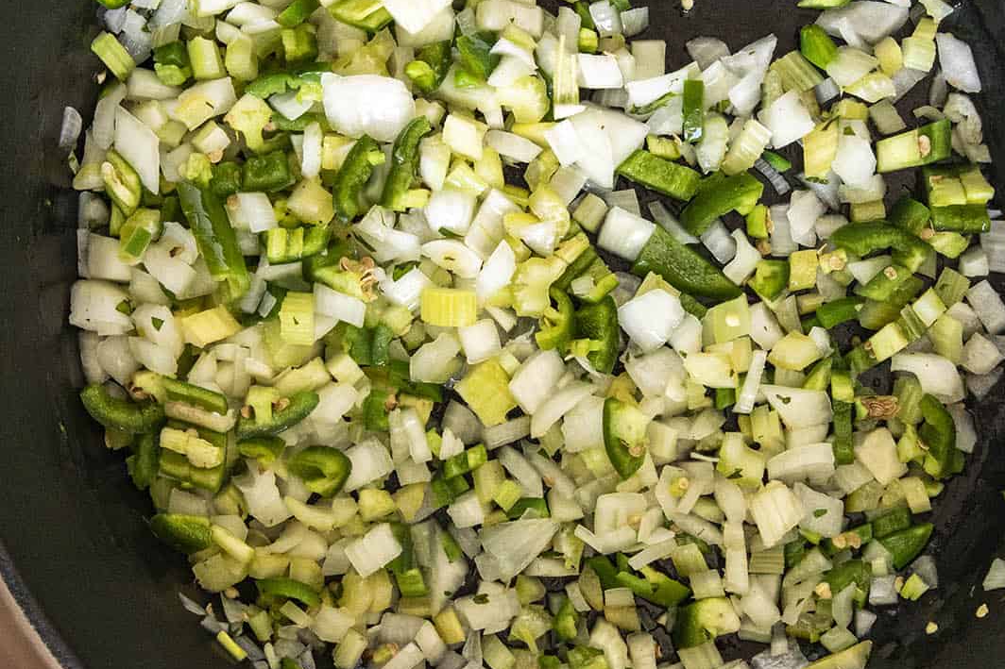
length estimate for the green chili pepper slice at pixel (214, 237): 32mm
